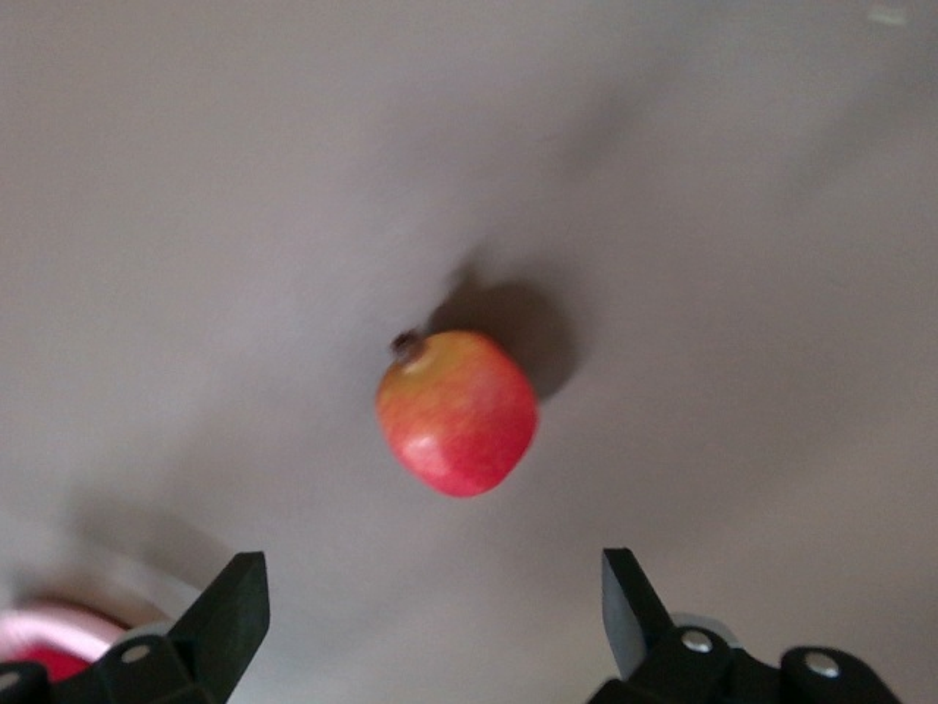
Operator: How do I reposition the tool tip sideways and up or down so it's aimed at the pomegranate?
Robot: right by 0.5 centimetres / up by 2.6 centimetres
Operator: What forward distance along the gripper's pointing direction separates the fingertips from the pomegranate?
Robot: around 7.6 centimetres
